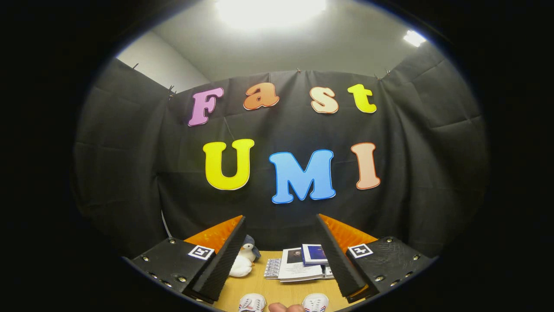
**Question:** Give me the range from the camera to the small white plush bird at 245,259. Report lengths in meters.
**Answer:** Roughly 0.469 meters.

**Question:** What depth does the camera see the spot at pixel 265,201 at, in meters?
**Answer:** Roughly 0.740 meters from the viewpoint.

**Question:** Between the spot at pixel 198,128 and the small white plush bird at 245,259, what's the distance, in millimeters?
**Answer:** Estimated: 977 millimeters.

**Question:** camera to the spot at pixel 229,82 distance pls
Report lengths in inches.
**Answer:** About 37.4 inches.

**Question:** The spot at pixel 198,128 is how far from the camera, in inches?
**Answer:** Approximately 34.5 inches.

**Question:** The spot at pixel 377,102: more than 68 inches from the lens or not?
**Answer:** No.

